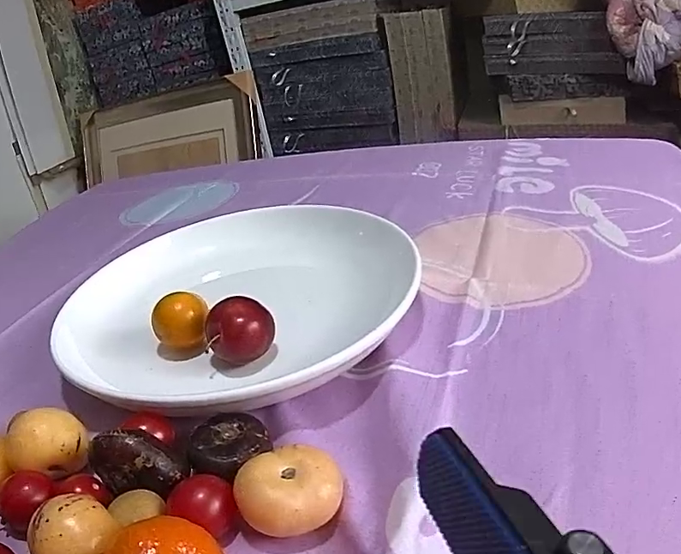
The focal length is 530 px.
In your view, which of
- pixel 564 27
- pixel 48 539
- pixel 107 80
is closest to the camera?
pixel 48 539

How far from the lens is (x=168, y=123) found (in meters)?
1.483

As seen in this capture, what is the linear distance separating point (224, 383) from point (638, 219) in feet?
1.270

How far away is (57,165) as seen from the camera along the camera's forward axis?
5.130 feet

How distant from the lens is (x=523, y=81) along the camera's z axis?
1227 mm

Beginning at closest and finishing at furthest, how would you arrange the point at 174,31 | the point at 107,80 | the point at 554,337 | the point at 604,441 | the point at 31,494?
the point at 31,494, the point at 604,441, the point at 554,337, the point at 174,31, the point at 107,80

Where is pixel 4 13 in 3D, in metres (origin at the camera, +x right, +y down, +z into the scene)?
(-1.021, -0.880, 1.286)

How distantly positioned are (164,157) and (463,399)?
57.14 inches

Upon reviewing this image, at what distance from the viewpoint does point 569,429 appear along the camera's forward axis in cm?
24.2

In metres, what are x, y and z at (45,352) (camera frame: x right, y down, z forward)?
(-0.234, 0.062, 0.372)

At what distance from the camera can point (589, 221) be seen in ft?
1.431

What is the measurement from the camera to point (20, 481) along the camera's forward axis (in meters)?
0.207

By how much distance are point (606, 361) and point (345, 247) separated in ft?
0.721

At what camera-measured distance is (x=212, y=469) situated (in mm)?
227

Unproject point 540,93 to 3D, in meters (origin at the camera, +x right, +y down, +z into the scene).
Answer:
(0.533, -0.454, 1.223)

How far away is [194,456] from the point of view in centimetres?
23.0

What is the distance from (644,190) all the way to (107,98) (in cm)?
173.3

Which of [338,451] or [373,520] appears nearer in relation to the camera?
[373,520]

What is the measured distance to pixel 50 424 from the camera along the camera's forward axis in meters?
0.231

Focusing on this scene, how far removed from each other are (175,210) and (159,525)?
51.8cm

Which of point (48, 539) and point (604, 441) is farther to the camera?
point (604, 441)

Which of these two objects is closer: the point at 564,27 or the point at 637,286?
the point at 637,286

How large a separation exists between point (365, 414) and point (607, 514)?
0.138m
